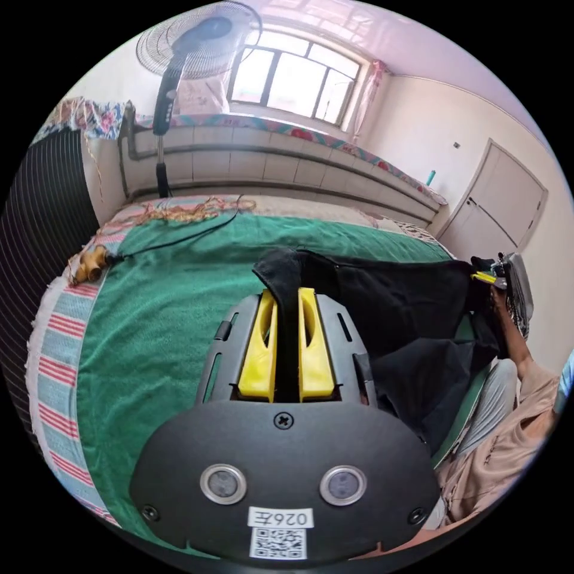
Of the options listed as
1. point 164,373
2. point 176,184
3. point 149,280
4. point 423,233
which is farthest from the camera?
point 423,233

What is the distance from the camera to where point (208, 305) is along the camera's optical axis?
29.4 centimetres

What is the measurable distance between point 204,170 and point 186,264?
35.99 inches

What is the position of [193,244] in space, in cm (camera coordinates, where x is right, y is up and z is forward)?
(-23.3, 11.6, 36.4)

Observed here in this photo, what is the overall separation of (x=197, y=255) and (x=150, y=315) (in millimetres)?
178

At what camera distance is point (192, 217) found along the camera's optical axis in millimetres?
417

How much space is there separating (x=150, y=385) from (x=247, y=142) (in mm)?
1220

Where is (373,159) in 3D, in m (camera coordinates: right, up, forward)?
(0.732, 1.137, 1.081)

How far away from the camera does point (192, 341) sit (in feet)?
0.798

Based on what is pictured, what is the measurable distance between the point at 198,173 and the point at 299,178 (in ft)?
2.349

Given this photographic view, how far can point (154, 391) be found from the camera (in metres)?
0.175

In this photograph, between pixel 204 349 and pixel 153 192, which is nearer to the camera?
pixel 204 349

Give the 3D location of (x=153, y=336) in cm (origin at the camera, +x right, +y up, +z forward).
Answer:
(-22.9, -7.6, 22.5)

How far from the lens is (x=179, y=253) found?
345 millimetres

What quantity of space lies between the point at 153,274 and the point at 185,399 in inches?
10.63

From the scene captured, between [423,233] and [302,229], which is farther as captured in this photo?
[423,233]

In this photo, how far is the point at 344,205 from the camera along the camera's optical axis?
142.6 cm

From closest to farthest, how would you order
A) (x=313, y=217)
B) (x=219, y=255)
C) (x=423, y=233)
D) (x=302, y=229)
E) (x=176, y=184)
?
(x=219, y=255)
(x=302, y=229)
(x=313, y=217)
(x=176, y=184)
(x=423, y=233)

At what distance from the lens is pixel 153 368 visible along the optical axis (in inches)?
7.65

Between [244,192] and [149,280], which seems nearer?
[149,280]

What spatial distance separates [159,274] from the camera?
1.003 ft

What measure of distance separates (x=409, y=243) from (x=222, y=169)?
119.7 cm

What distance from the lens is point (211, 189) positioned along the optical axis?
3.139 ft
